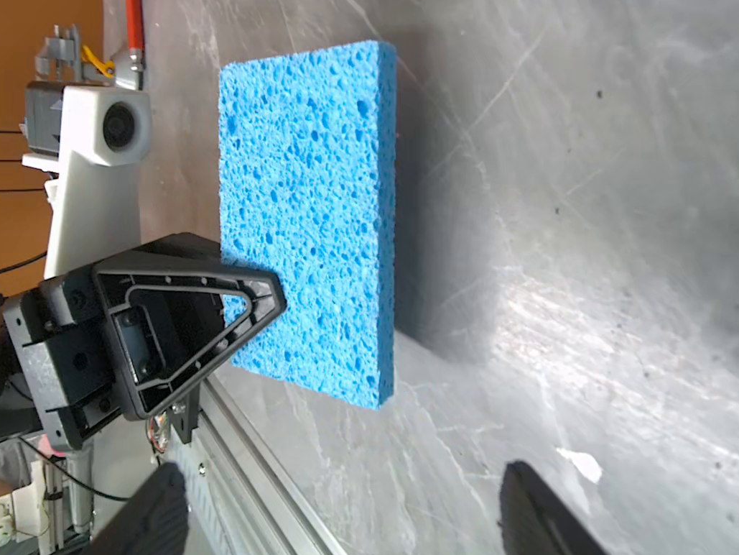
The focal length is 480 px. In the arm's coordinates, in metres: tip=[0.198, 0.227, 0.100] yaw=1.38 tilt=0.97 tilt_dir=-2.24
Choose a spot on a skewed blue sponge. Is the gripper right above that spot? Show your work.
Skewed blue sponge: pixel (307, 108)
Going straight down, the gripper lands at: (579, 377)
Gap right in the picture ≈ -0.081 m
Gap up in the picture ≈ 0.081 m
Picture right, in the arm's axes = (cos(yaw), sin(yaw)) = (cos(1.38), sin(1.38)) = (0.190, 0.982)
Picture up, in the arm's axes = (-sin(yaw), cos(yaw)) = (-0.982, 0.190)
Move = gap right × picture right + gap up × picture up = -0.081 × (0.190, 0.982) + 0.081 × (-0.982, 0.190) = (-0.095, -0.064) m
Target = tip + move = (0.198, 0.227) + (-0.095, -0.064) = (0.103, 0.163) m
Distance to move = √((-0.095)² + (-0.064)²) = 0.115 m
Lined up (within 0.02 m)? 0.115 ≥ 0.02, so no
